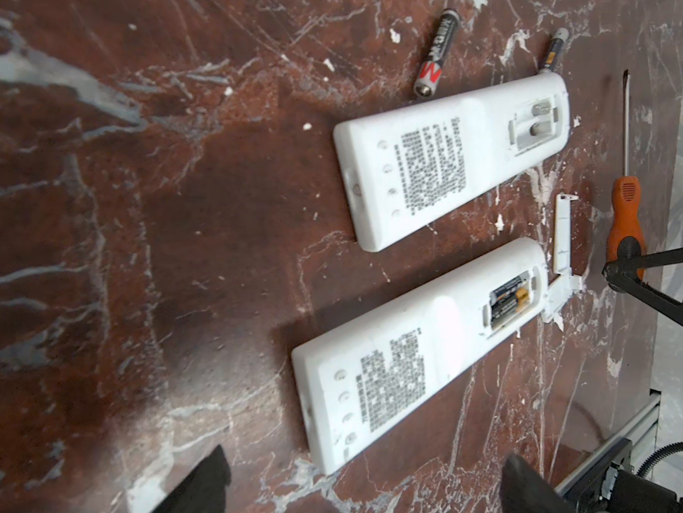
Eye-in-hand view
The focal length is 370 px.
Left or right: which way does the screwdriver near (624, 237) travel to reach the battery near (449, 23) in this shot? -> left
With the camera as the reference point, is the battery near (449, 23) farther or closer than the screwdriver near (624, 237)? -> closer
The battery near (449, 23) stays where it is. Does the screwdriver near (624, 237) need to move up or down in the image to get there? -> up
